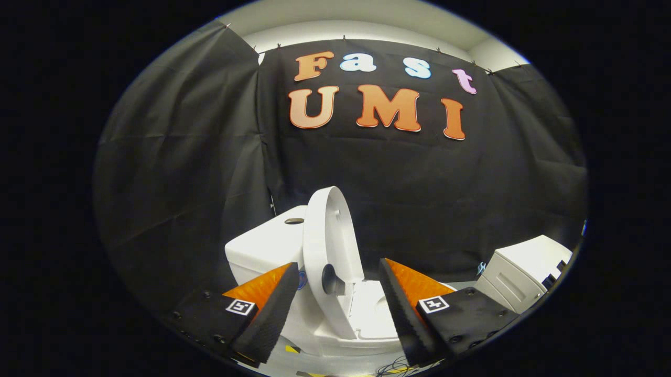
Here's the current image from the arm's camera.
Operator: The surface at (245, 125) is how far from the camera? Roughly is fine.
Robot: 90 cm
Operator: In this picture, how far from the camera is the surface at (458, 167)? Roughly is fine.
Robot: 87 cm
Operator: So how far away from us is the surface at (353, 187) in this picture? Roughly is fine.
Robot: 101 cm
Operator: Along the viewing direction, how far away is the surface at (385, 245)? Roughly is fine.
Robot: 107 cm
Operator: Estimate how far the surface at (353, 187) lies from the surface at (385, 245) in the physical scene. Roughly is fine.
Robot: 50 cm
